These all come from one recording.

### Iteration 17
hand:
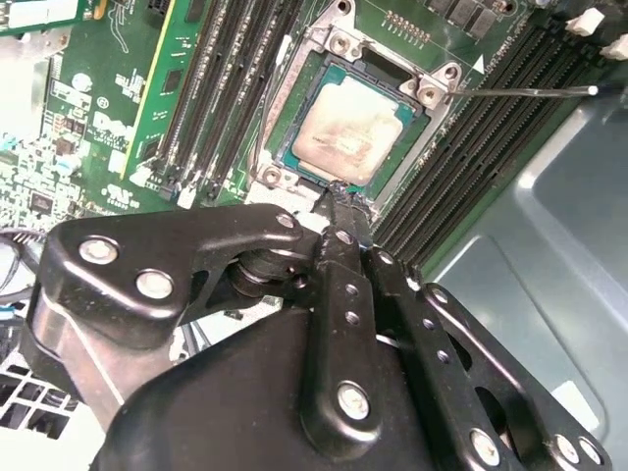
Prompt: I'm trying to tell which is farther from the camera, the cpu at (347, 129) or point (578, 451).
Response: The cpu at (347, 129)


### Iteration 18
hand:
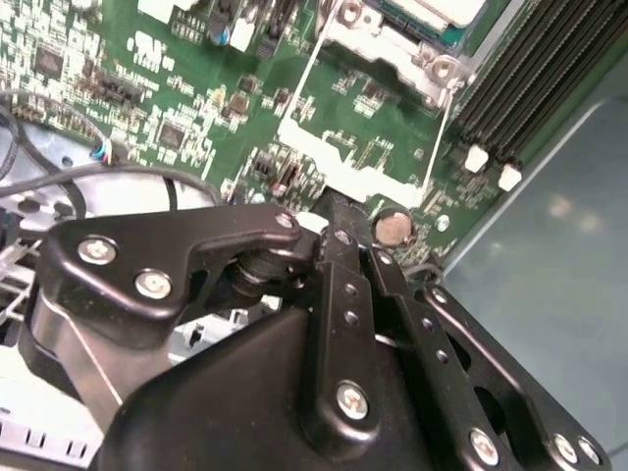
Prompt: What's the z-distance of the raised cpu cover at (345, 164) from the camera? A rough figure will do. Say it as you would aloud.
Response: One hundred ninety-six millimetres

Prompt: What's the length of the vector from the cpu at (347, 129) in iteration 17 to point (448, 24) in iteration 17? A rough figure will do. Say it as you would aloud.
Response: Sixty-one millimetres

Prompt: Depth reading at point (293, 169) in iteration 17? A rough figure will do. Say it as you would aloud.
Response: One hundred ninety-eight millimetres

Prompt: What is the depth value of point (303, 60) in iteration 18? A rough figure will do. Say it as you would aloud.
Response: One hundred seventy millimetres

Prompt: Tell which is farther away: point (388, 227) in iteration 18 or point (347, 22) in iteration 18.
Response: Point (388, 227) in iteration 18

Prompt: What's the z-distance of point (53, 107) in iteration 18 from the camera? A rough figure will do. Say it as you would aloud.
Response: One hundred eighty millimetres

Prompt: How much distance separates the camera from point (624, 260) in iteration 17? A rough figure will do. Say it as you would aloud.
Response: One hundred forty millimetres

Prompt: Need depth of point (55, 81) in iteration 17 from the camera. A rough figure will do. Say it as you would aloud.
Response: One hundred seventy-nine millimetres

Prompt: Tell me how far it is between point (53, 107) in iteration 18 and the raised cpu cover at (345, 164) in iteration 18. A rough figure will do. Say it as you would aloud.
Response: One hundred forty-one millimetres

